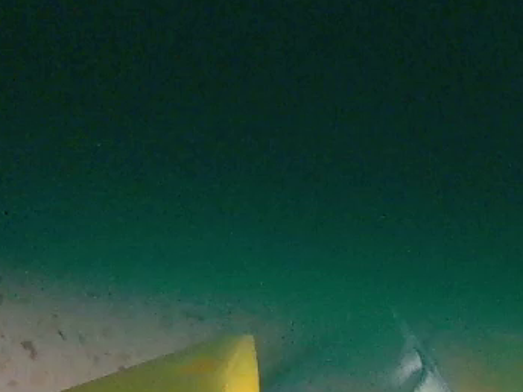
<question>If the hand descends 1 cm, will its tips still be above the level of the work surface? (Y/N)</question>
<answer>Y</answer>
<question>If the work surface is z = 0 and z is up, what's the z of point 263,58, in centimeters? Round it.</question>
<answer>0 cm</answer>
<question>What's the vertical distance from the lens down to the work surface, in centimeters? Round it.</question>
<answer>11 cm</answer>
